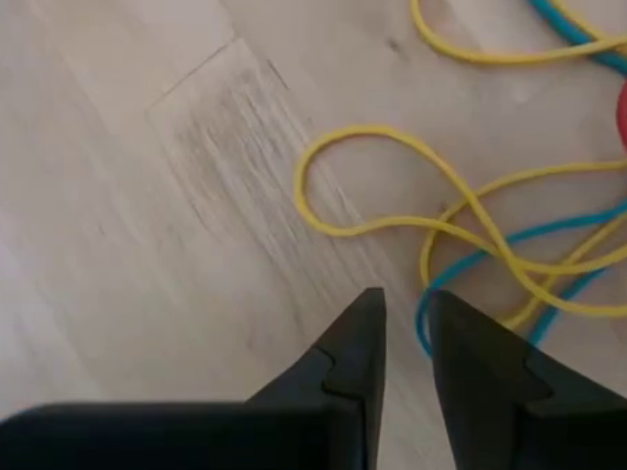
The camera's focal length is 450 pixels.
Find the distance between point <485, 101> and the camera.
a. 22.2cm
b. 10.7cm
b.

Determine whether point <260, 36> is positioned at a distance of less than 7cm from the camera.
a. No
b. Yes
a.

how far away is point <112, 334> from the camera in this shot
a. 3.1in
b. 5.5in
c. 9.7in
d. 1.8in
b.

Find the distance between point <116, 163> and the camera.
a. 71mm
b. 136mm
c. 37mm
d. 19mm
b.

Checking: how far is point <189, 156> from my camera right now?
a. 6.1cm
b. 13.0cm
b.

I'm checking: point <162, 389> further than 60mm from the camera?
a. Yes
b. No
a.

